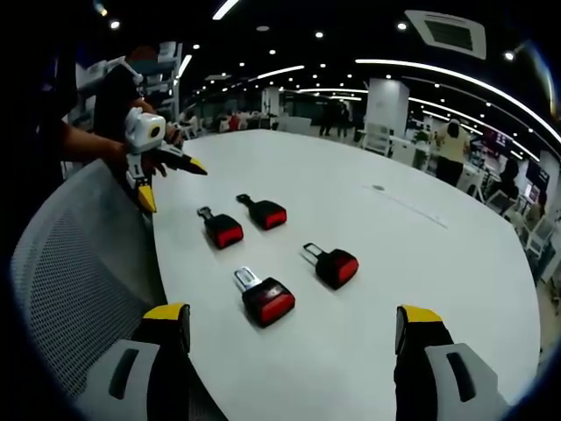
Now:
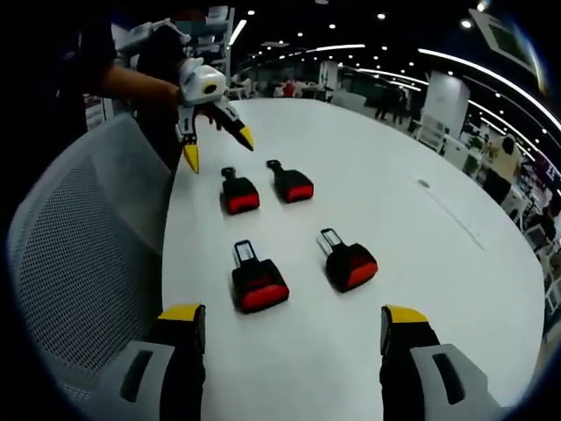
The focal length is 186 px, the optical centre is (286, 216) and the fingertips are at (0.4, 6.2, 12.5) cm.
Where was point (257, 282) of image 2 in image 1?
[267, 297]
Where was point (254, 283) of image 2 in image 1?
[264, 299]
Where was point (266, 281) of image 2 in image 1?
[274, 295]
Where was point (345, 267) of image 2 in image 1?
[333, 269]
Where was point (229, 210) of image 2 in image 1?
[217, 245]
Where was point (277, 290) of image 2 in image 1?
[285, 300]
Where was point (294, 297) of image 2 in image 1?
[298, 303]
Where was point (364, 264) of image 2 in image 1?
[347, 263]
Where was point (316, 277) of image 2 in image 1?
[311, 282]
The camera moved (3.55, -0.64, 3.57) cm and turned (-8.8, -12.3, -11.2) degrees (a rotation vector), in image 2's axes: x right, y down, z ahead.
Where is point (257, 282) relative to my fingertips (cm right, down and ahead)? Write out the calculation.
Match in image 1: (267, 297)
Lens distortion: small
With the camera's turn undone = (267, 297) rotated by (8.8, 12.3, 11.2) degrees = (295, 264)
Shift in x = 295 - 257 = 38 px
Pixels from centre = 295 - 286 = 9 px
Depth = (focal length × move right - pixels from centre × move ahead) / shift = (186 × 3.55 - 9 × 3.57) / 38 = (660.3 - 32.13) / 38 = 628.17 / 38 = 16.5 cm
Right of the camera ≈ -2.7 cm
Down from the camera ≈ 6.2 cm
Offset = (right, down, depth) - fingertips = (-2.7, 6.2, 16.5) - (0.4, 6.2, 12.5) = (-3.1, 0.0, 4.0) cm
Would the fingertips close on that exact spot? no
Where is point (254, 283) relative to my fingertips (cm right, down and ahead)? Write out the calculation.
Match in image 1: (264, 299)
Lens distortion: small
With the camera's turn undone = (264, 299) rotated by (8.8, 12.3, 11.2) degrees = (292, 265)
Shift in x = 292 - 254 = 38 px
Pixels from centre = 292 - 286 = 6 px
Depth = (focal length × move right - pixels from centre × move ahead) / shift = (186 × 3.55 - 6 × 3.57) / 38 = (660.3 - 21.42) / 38 = 638.88 / 38 = 16.8 cm
Right of the camera ≈ -3.1 cm
Down from the camera ≈ 6.4 cm
Offset = (right, down, depth) - fingertips = (-3.1, 6.4, 16.8) - (0.4, 6.2, 12.5) = (-3.5, 0.2, 4.3) cm
Would the fingertips close on that exact spot? no
